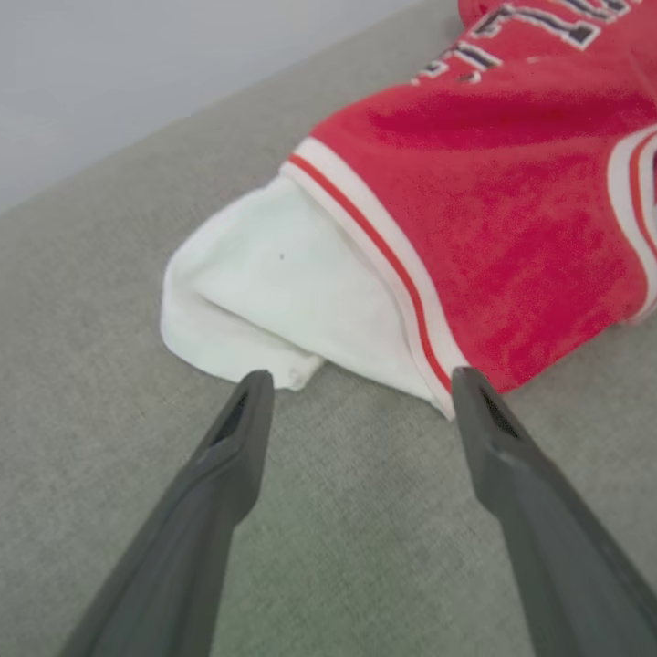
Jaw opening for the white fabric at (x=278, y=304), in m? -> 0.087 m wide.
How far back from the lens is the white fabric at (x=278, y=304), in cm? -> Somewhere near 17.3 cm.
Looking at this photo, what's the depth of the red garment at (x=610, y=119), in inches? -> 7.6 in, roughly.
